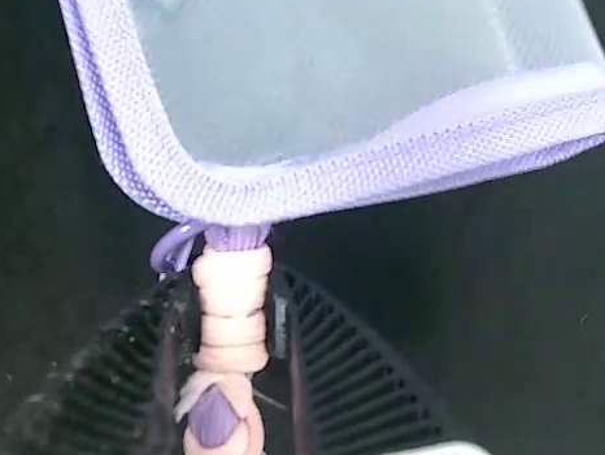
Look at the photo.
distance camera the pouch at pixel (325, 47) About 0.208 m.
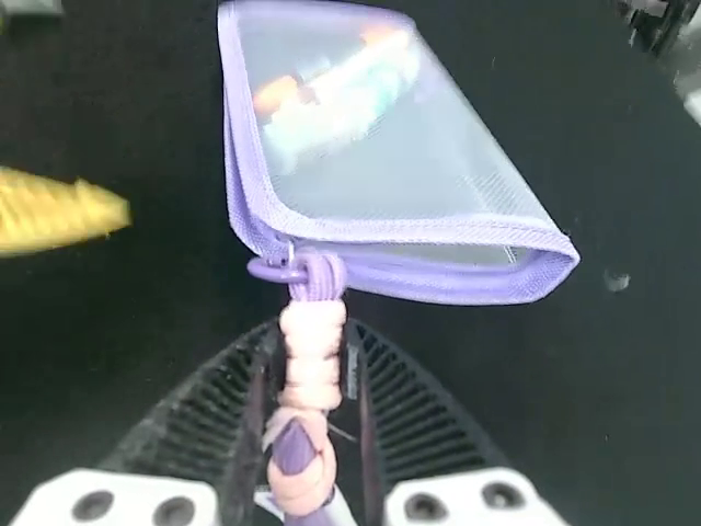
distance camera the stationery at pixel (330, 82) About 0.288 m.
